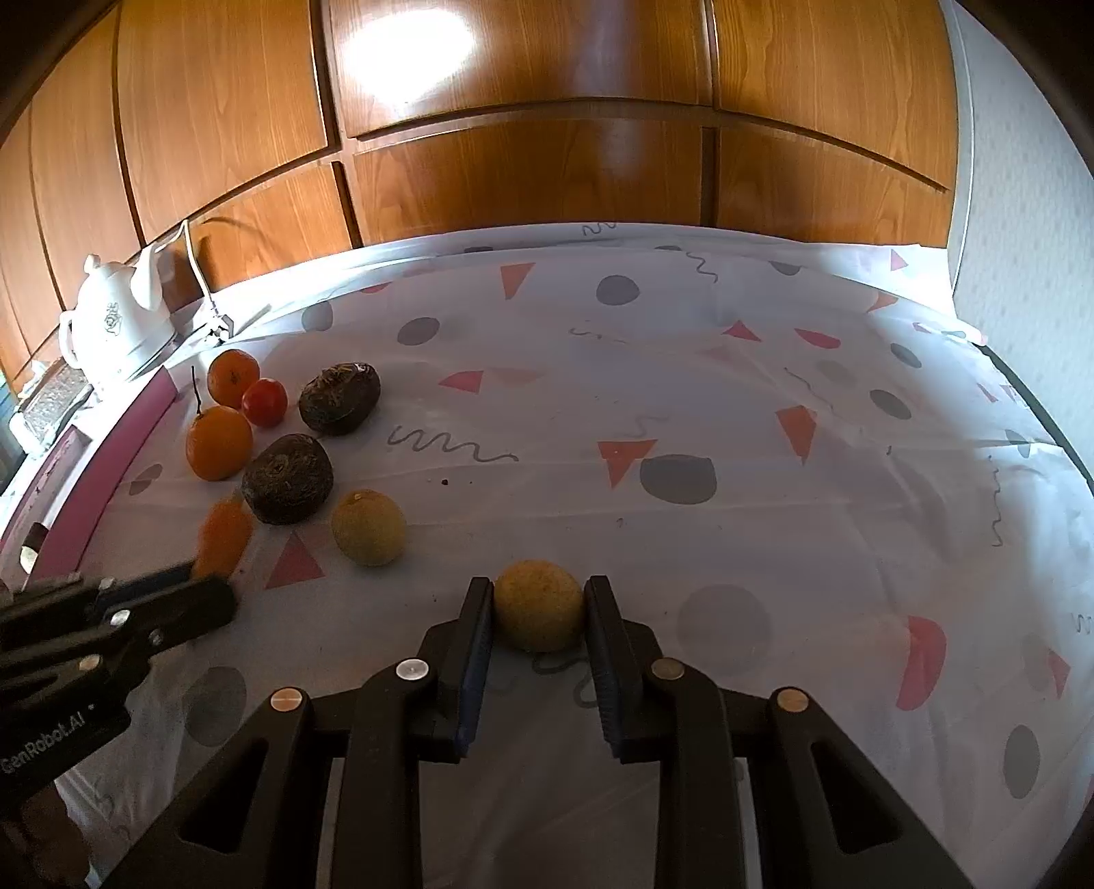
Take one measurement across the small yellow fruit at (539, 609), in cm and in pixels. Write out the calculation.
Actual size ≈ 2.6 cm
Endpoints: (539, 560), (539, 654)
Apparent size = 654 − 560 = 94 px
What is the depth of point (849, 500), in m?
0.138
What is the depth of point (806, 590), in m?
0.115
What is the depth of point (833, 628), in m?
0.104
